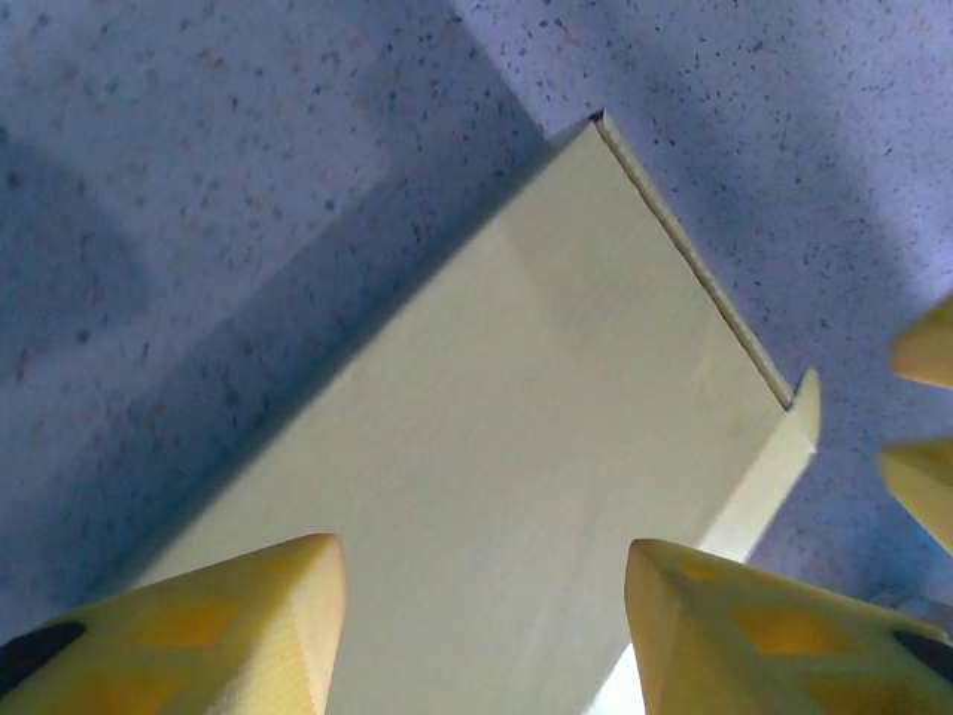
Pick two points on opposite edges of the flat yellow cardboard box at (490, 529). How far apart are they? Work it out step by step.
True size ≈ 16.9 cm
Opposite edges: (333, 684), (727, 298)
Size in pixels = sqrt((727 - 333)^2 + (684 - 298)^2) = 552 px
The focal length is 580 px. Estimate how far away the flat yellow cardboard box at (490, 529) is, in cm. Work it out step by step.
Distance = focal length * true size / size in pixels = 580 * 16.9 / 552 = 17.8 cm
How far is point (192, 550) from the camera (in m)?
0.130
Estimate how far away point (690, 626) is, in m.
0.066
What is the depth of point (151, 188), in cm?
15.2
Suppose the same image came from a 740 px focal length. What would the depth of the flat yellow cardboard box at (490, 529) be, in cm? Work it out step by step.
Distance = focal length * true size / size in pixels = 740 * 16.9 / 552 = 22.7 cm
